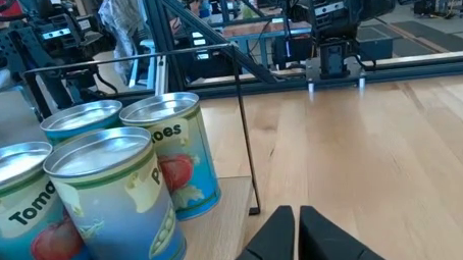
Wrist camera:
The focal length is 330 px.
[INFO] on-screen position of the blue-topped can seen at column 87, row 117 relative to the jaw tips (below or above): Above.
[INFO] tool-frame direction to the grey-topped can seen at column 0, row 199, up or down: Down.
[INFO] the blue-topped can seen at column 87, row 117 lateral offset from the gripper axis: 6.4 inches left.
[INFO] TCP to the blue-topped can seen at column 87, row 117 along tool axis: 7.0 inches.
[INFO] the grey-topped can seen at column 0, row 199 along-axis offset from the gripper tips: 3.1 inches.
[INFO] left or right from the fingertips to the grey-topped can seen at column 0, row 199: Left.
